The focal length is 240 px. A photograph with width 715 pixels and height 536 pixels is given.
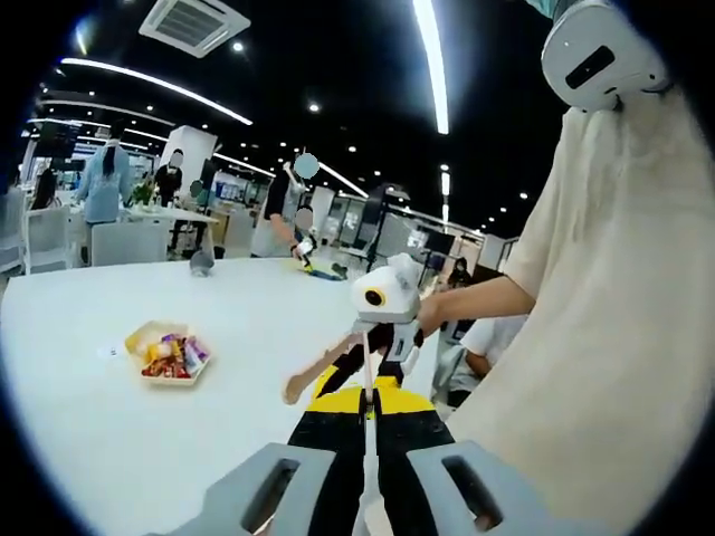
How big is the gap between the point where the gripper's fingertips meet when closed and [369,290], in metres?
0.160

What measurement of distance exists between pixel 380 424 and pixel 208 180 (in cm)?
415.1

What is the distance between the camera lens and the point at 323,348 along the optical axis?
656 millimetres

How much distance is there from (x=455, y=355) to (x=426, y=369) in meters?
0.535

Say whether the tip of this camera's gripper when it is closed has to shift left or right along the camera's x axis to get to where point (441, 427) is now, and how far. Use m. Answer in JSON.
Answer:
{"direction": "right", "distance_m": 0.030}

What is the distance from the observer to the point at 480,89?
5.431 feet

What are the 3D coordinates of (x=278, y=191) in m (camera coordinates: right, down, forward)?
(-0.585, -0.581, 1.483)

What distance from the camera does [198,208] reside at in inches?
121.35

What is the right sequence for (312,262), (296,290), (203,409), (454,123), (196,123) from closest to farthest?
(203,409), (296,290), (312,262), (454,123), (196,123)

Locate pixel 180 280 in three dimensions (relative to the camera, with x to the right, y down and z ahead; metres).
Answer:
(-0.713, 0.018, 0.720)

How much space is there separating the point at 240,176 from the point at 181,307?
5454mm

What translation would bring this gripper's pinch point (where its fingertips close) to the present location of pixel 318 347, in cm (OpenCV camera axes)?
(-12.7, 15.6, 53.0)

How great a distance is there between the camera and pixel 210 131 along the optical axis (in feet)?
12.507

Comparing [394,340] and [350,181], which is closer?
[394,340]

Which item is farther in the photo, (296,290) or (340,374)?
(296,290)

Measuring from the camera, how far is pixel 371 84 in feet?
7.365

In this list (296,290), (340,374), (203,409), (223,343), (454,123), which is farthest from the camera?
(454,123)

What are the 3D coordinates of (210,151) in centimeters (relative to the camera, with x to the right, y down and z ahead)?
(-355.0, -289.2, 407.8)

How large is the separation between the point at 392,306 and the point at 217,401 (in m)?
0.362

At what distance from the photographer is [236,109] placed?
9.440 feet

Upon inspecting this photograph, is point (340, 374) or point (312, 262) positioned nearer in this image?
point (340, 374)

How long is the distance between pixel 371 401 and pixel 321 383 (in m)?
0.162

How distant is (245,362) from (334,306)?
579 millimetres

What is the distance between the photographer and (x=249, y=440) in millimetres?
281

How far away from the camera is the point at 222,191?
4510mm

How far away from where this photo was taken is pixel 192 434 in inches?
9.16

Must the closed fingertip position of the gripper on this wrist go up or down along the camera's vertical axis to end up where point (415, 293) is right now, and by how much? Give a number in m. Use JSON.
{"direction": "up", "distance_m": 0.029}
